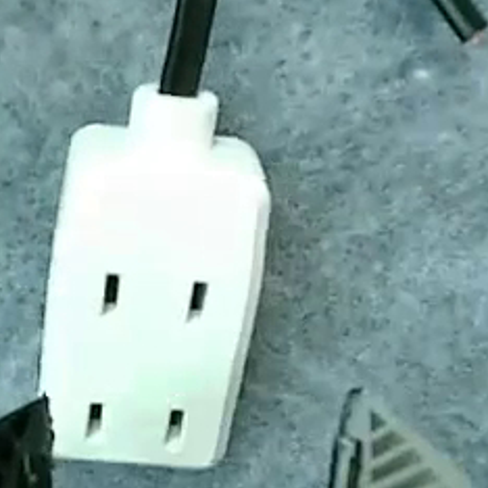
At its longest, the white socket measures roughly 5 centimetres.
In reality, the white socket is 3 centimetres wide.
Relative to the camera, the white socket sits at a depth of 13 centimetres.
